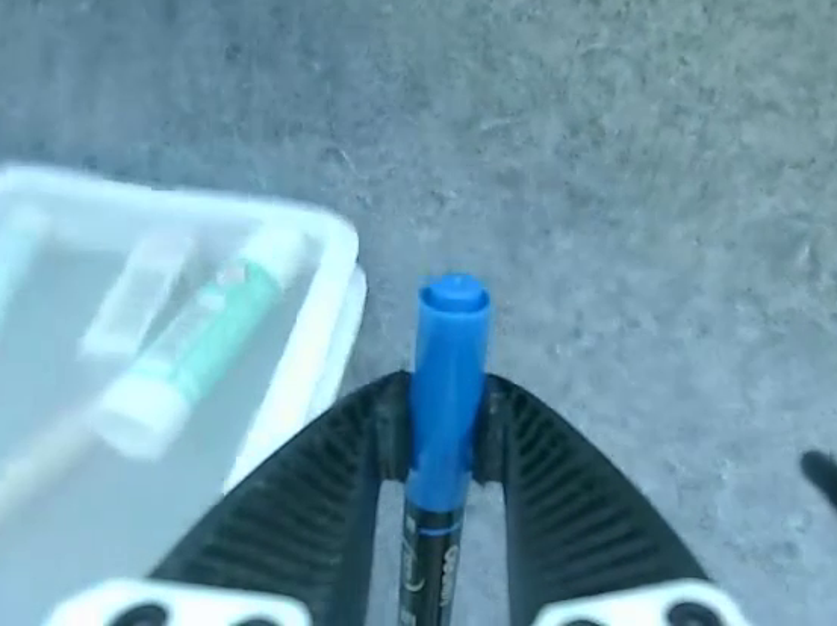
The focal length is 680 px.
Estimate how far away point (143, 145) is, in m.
0.238
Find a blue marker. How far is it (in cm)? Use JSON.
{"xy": [454, 301], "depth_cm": 11.4}
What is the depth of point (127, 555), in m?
0.247
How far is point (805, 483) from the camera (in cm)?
22.9
